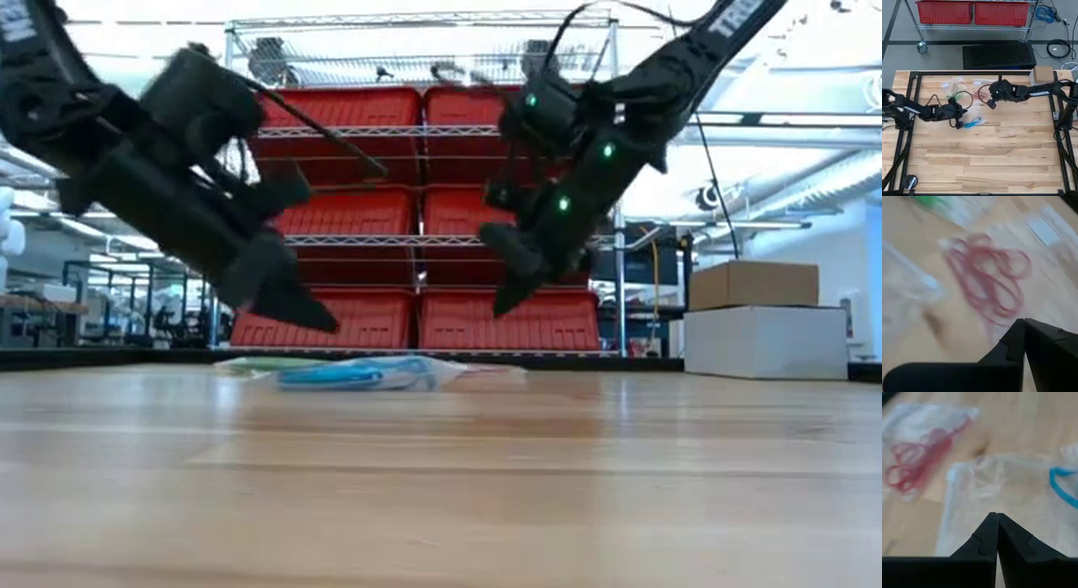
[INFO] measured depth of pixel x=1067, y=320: 17 centimeters.
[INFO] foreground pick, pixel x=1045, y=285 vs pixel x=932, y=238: Pixel x=1045, y=285.
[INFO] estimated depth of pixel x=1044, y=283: 19 centimeters.
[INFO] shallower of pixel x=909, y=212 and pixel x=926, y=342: Pixel x=926, y=342.
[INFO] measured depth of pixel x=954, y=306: 18 centimeters.
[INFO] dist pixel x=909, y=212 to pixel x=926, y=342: 17 centimeters.
